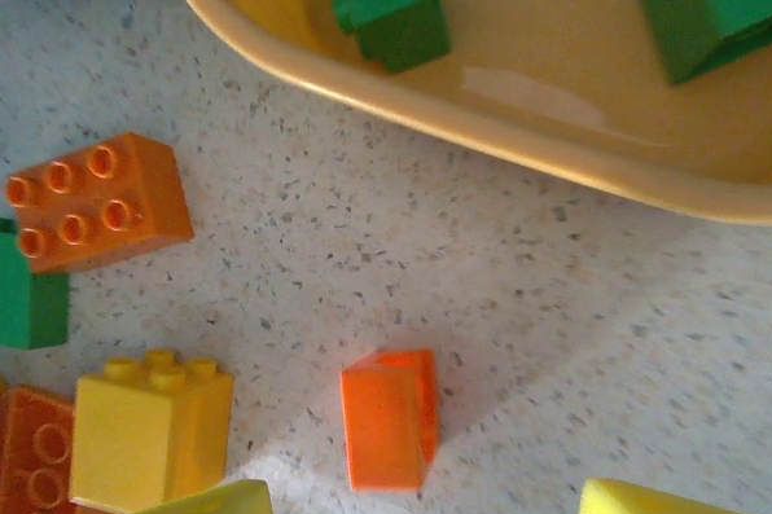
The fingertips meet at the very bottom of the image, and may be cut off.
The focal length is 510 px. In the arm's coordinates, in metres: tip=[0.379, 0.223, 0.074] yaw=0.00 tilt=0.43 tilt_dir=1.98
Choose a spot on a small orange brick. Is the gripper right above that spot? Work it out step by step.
Small orange brick: at (35, 427)
Going straight down, the gripper lands at: (460, 415)
Offset right in the picture ≈ -0.137 m
Offset up in the picture ≈ -0.005 m
Picture right, in the arm's axes = (cos(yaw), sin(yaw)) = (cos(0.00), sin(0.00)) = (1.000, 0.000)
Picture up, in the arm's axes = (-sin(yaw), cos(yaw)) = (0.000, 1.000)
Move = offset right × picture right + offset up × picture up = -0.137 × (1.000, 0.000) + (-0.005) × (0.000, 1.000) = (-0.137, -0.005) m
Goal = tip + move = (0.379, 0.223) + (-0.137, -0.005) = (0.242, 0.218) m
Length of the move = √((-0.137)² + (-0.005)²) = 0.137 m
Lined up (within 0.02 m)? 0.137 ≥ 0.02, so no
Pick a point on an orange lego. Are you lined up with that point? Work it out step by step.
Orange lego: at (105, 203)
Going straight down, the gripper lands at: (460, 415)
Offset right in the picture ≈ -0.102 m
Offset up in the picture ≈ 0.065 m
Picture right, in the arm's axes = (cos(yaw), sin(yaw)) = (cos(0.00), sin(0.00)) = (1.000, 0.000)
Picture up, in the arm's axes = (-sin(yaw), cos(yaw)) = (0.000, 1.000)
Move = offset right × picture right + offset up × picture up = -0.102 × (1.000, 0.000) + 0.065 × (0.000, 1.000) = (-0.102, 0.065) m
Goal = tip + move = (0.379, 0.223) + (-0.102, 0.065) = (0.277, 0.288) m
Length of the move = √((-0.102)² + 0.065²) = 0.121 m
Lined up (within 0.02 m)? 0.121 ≥ 0.02, so no
